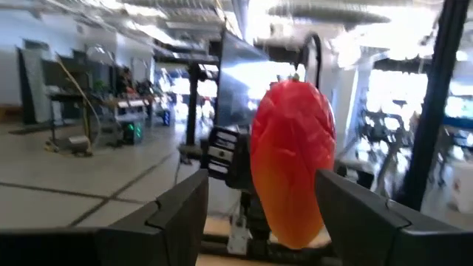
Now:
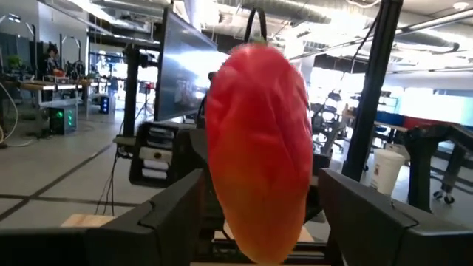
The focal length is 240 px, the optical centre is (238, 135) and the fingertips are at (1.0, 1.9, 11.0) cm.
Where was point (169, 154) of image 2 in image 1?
[230, 154]
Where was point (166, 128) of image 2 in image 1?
[230, 132]
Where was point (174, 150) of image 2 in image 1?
[234, 151]
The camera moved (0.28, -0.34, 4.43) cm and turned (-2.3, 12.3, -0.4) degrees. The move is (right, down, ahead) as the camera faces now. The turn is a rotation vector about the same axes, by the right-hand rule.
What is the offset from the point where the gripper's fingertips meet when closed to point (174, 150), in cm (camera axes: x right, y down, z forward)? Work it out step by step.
Same point in image 1: (234, 151)
Lens distortion: small
With the camera's turn undone = (234, 151) rotated by (2.3, -12.3, 0.4) degrees = (181, 141)
Parallax in y = 141 - 150 = -9 px, too small to triangulate
Depth by eye ≈ 20.0 cm
Right of the camera = (x - centre x) · depth / focal length = (174 - 238) · 20.0 / 240 = -5.3 cm
Down from the camera = (y - centre y) · depth / focal length = (150 - 135) · 20.0 / 240 = 1.2 cm
From the fingertips = (right, down, depth) - fingertips = (-5.3, 1.2, 20.0) - (1.0, 1.9, 11.0) = (-6.3, -0.7, 9.0) cm
Between the fingers? no
